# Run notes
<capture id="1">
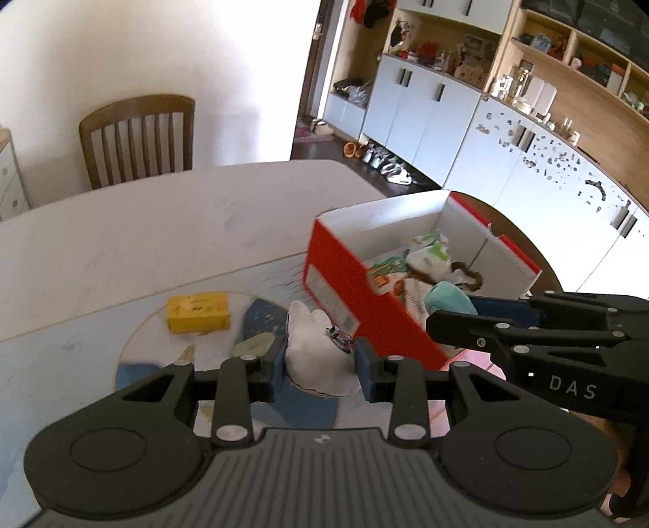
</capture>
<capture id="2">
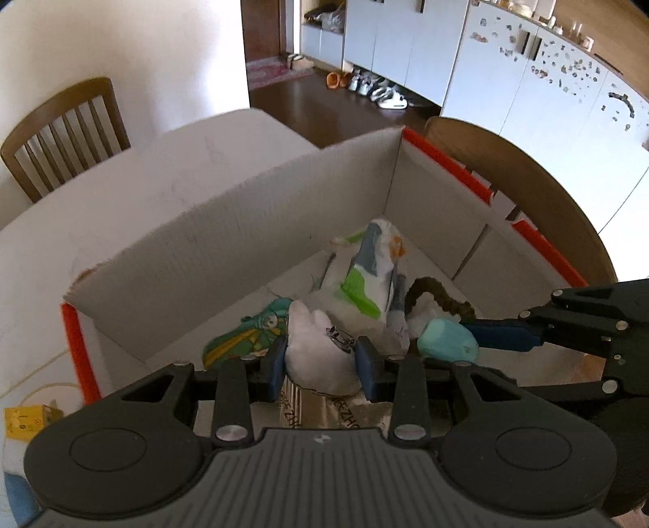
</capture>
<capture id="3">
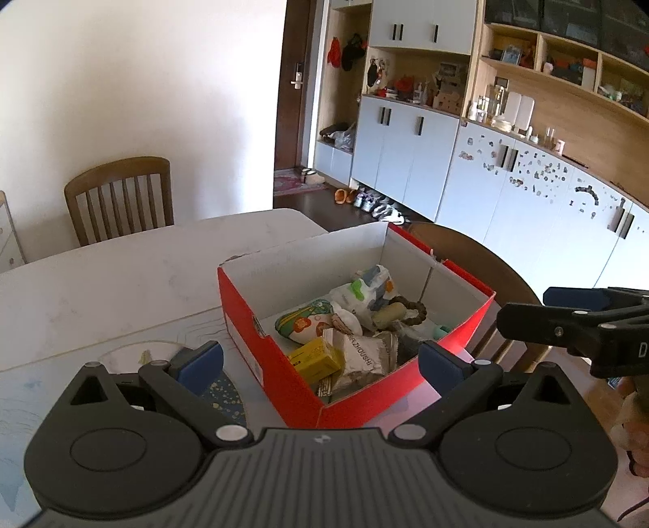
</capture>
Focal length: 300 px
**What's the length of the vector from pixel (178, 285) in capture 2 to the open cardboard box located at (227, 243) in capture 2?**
4.6 cm

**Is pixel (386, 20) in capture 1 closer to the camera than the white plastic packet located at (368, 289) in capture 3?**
no

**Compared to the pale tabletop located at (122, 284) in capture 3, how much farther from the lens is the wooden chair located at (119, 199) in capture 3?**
56.5 cm

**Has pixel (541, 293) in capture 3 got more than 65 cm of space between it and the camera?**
yes

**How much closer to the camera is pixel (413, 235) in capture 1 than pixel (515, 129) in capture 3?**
107.5 cm

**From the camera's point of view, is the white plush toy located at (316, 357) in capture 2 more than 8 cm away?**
yes

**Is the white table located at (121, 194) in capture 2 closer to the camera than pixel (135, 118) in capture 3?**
yes

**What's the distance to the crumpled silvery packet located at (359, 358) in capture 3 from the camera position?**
31.6 cm

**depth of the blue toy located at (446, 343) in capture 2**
15.9 cm

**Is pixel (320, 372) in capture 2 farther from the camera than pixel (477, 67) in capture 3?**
no

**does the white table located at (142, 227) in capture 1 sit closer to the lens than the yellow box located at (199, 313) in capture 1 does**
no

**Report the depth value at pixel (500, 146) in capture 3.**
151.4 cm

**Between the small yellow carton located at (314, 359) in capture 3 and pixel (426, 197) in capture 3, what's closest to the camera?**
the small yellow carton located at (314, 359) in capture 3

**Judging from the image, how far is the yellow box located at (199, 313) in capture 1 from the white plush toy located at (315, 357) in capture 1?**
21.9 cm

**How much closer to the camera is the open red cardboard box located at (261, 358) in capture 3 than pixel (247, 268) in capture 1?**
11.2 cm

